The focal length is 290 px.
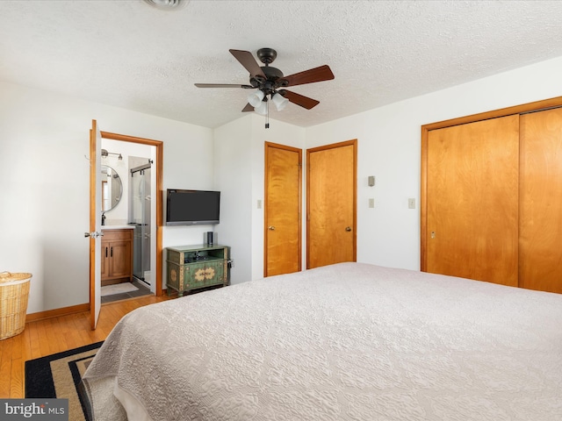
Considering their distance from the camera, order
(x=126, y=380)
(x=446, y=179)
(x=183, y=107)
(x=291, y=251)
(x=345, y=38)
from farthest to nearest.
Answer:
(x=291, y=251), (x=183, y=107), (x=446, y=179), (x=345, y=38), (x=126, y=380)

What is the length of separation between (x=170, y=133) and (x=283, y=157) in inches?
62.5

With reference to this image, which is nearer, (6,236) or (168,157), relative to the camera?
(6,236)

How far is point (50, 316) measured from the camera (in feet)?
10.2

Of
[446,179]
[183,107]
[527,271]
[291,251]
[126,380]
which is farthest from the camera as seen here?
[291,251]

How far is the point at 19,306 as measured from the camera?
8.77ft

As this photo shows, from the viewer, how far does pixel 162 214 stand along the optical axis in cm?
396

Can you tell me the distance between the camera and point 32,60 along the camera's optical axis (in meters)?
2.40

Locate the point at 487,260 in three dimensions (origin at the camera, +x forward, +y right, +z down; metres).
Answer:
(2.73, 1.94, 0.47)

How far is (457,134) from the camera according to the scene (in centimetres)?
290

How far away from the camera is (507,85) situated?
258 centimetres

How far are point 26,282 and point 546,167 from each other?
4.73 m

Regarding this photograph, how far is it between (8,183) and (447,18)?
4041mm

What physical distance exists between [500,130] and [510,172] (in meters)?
0.40

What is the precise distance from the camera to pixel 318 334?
1082 mm

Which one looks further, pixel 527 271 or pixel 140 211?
pixel 140 211

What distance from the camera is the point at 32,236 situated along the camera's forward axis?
3.03 meters

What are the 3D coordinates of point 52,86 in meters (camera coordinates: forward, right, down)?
(2.95, -2.32, -1.26)

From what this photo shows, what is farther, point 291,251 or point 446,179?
point 291,251

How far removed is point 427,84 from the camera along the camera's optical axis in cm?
287

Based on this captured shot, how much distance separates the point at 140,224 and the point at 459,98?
4681 mm

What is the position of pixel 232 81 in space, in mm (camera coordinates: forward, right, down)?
(2787, -468, -1243)

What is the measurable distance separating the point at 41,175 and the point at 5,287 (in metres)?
1.16
